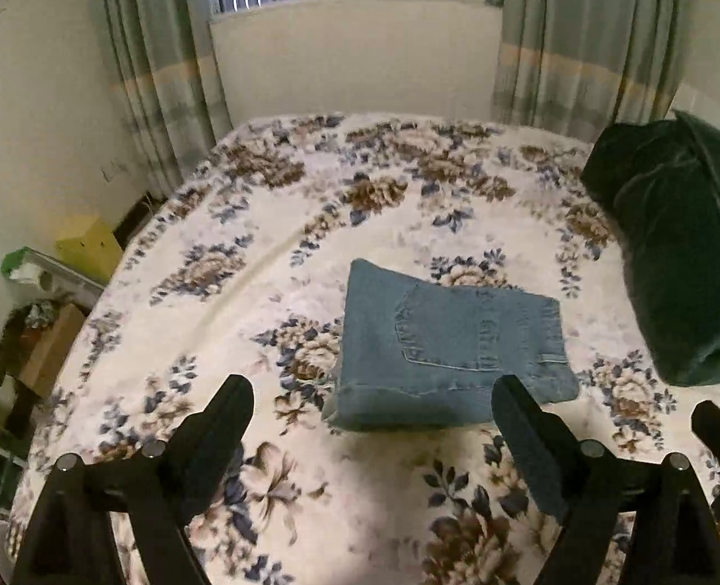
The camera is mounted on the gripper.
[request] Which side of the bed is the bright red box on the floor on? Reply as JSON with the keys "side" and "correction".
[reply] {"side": "left", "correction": "The bright box beside the bed is yellow, not red."}
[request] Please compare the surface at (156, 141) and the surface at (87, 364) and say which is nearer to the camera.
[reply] surface at (87, 364)
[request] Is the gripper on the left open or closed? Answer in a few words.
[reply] It looks open.
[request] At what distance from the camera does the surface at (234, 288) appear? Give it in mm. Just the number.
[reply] 609
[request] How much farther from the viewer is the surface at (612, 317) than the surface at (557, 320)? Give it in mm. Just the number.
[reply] 108
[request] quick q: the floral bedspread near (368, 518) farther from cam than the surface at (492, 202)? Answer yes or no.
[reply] no
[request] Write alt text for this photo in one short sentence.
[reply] Folded denim lies on a flower-patterned bed cover, with dark robot grippers in the foreground.
